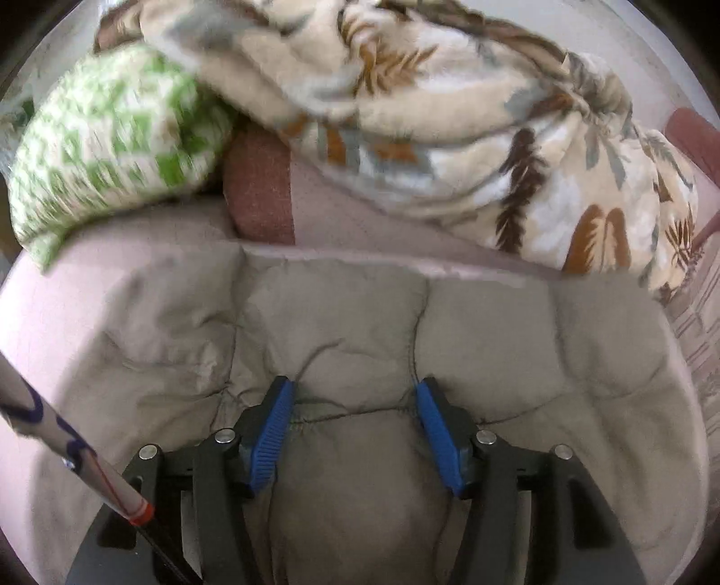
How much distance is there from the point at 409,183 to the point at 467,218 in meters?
0.080

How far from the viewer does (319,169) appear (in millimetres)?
227

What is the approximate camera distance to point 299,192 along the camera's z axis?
0.864 ft

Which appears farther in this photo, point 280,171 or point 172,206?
point 172,206

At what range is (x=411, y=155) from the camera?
205 mm

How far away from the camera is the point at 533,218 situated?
0.810 feet

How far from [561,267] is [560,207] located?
0.075 m

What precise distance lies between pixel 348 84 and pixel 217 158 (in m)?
0.139

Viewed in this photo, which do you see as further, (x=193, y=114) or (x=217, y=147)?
(x=217, y=147)

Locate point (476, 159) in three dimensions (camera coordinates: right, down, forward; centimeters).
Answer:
(11.1, -13.9, 20.9)

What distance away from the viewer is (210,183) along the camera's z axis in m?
0.300

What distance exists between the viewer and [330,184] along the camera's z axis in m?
0.253

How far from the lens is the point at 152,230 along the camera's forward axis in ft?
0.856

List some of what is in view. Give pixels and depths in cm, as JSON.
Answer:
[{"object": "jacket", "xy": [360, 342], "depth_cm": 12.6}, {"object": "beige leaf-print blanket", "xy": [473, 135], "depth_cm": 20.3}]

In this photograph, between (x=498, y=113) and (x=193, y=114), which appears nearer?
(x=193, y=114)

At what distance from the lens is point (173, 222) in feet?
0.902

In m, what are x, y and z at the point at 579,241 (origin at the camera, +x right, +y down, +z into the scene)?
(0.265, -0.082, 0.240)

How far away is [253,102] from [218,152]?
70mm
